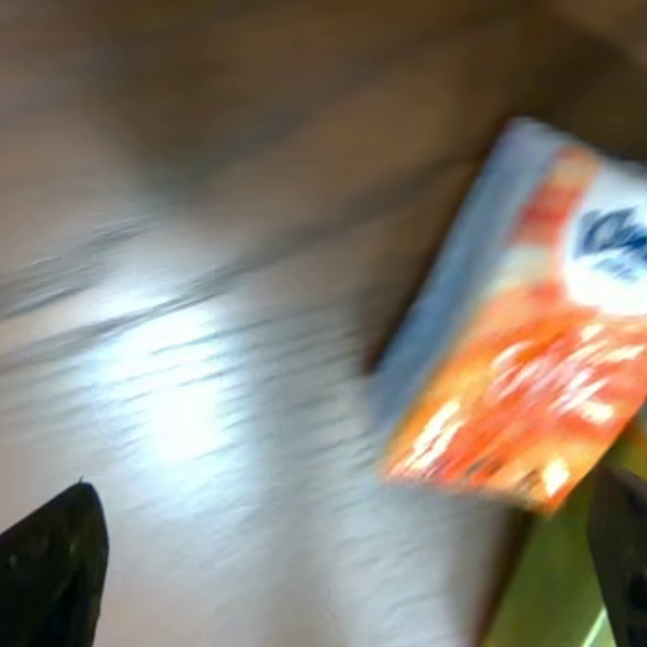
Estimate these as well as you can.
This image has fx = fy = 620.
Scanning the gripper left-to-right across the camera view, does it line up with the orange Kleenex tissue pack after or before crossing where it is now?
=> after
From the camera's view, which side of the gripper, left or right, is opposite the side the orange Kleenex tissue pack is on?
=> left
